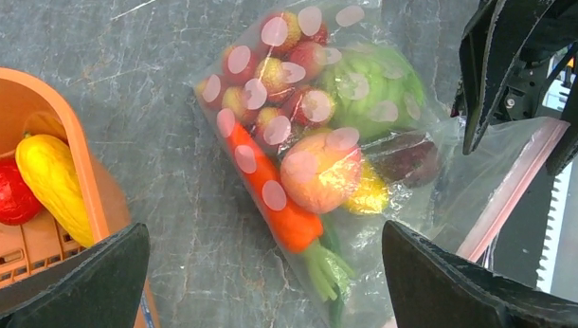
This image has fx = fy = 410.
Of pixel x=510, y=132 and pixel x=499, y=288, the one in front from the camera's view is pixel x=499, y=288.
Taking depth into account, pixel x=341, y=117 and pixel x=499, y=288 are 26 centimeters apart.
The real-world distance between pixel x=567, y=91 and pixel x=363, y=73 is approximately 29 centimeters.
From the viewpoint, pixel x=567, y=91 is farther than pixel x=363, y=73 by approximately 13 centimeters.
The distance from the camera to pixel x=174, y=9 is 49 centimeters.
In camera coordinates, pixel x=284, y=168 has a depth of 33 centimeters.
